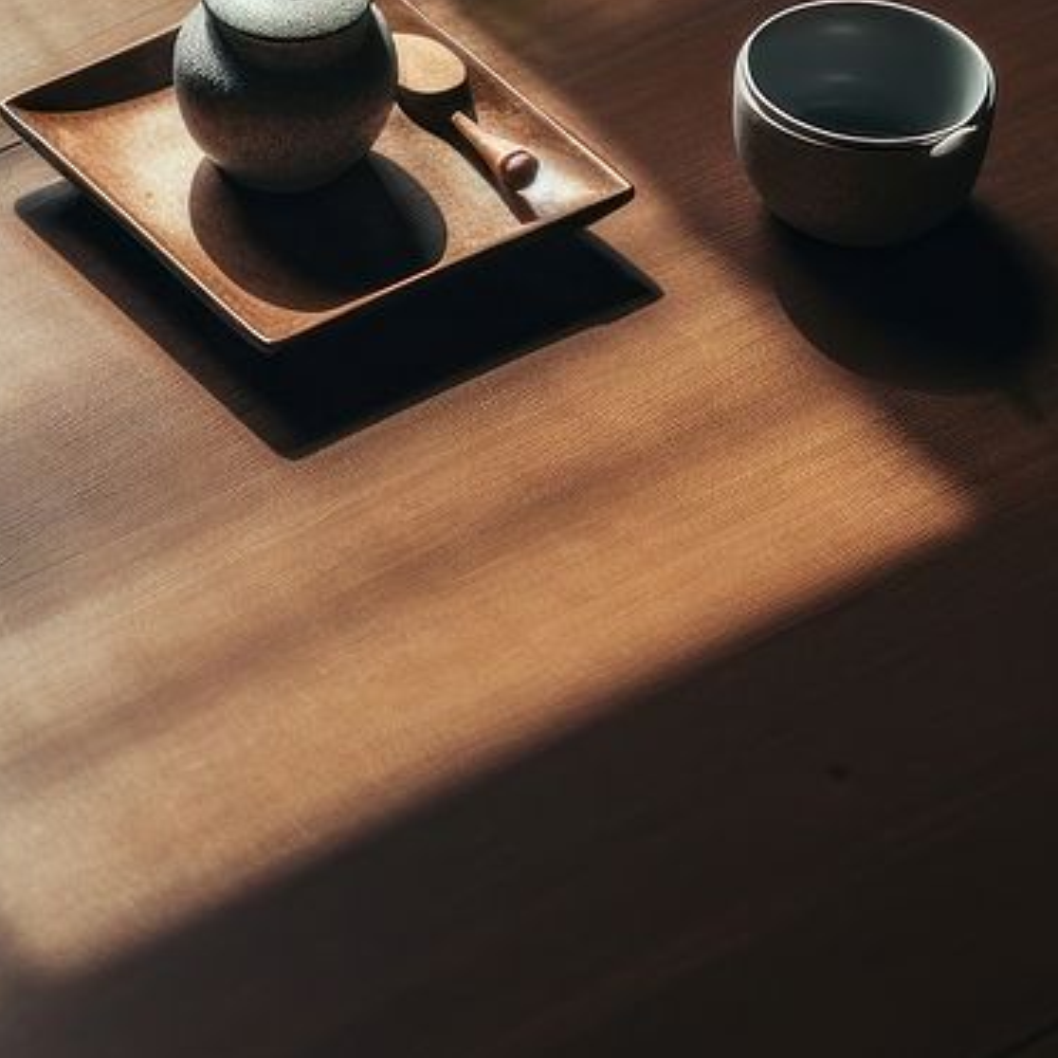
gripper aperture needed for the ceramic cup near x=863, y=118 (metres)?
Around 0.08 m
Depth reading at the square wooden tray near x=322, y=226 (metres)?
Around 1.49 m
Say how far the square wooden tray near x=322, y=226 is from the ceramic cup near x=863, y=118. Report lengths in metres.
Around 0.18 m
